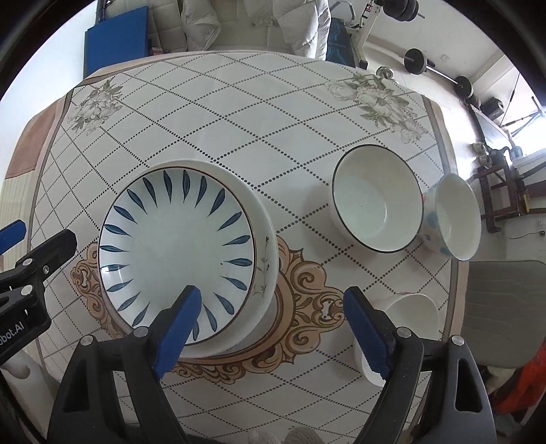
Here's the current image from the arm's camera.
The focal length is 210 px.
Operator: Of the spot at (228, 400) and the spot at (320, 114), which one is farther from the camera?
Robot: the spot at (320, 114)
Operator: Say the depth of the spot at (404, 285).
Robot: around 23.3 centimetres
Operator: Distance between the spot at (330, 361) and the spot at (320, 114) please
Robot: around 32.4 centimetres
Operator: What distance is the spot at (328, 176) from the camera at?
Robot: around 24.4 centimetres
